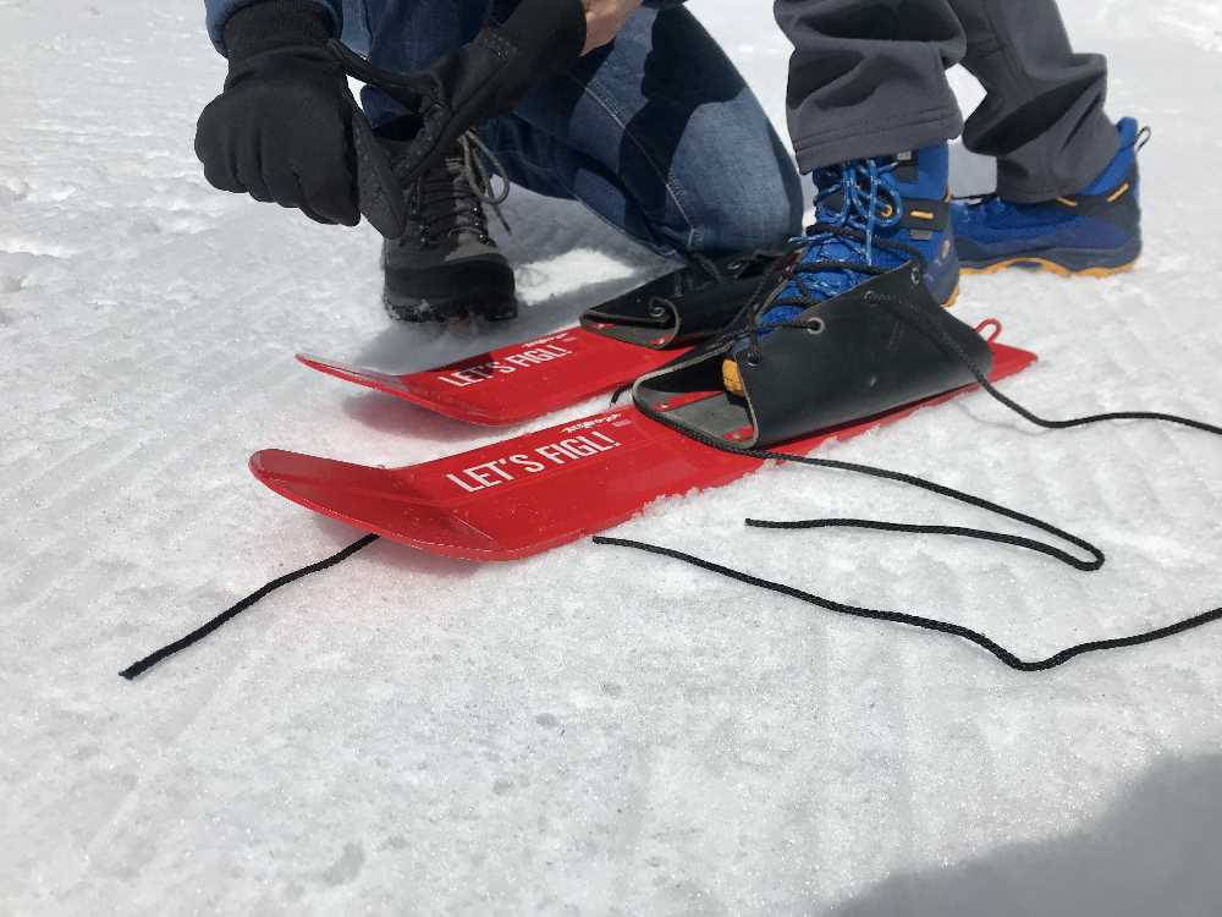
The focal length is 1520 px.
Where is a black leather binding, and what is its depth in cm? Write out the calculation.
Pixel: (826, 366)
Endpoints: (648, 412), (970, 329)
Apparent size = sqrt((970 - 648)**2 + (412 - 329)**2) = 333 px
True size ~ 22.7 cm
Depth = focal length * true size / apparent size = 1520 * 22.7 / 333 = 103.6 cm
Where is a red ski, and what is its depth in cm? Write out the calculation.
Pixel: (538, 477)
Endpoints: (257, 477), (1033, 361)
Apparent size = sqrt((1033 - 257)**2 + (477 - 361)**2) = 785 px
True size ~ 48.7 cm
Depth = focal length * true size / apparent size = 1520 * 48.7 / 785 = 94.3 cm
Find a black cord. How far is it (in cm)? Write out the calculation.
Pixel: (241, 608)
Endpoints: (124, 676), (373, 534)
Apparent size = sqrt((373 - 124)**2 + (676 - 534)**2) = 287 px
True size ~ 15.7 cm
Depth = focal length * true size / apparent size = 1520 * 15.7 / 287 = 83.1 cm
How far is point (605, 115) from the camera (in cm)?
132.0
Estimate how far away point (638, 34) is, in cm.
134.1
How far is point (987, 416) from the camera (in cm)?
105.4
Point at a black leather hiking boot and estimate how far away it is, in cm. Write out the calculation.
Pixel: (449, 243)
Endpoints: (441, 319), (463, 136)
Apparent size = sqrt((463 - 441)**2 + (319 - 136)**2) = 184 px
True size ~ 15.0 cm
Depth = focal length * true size / apparent size = 1520 * 15.0 / 184 = 123.9 cm
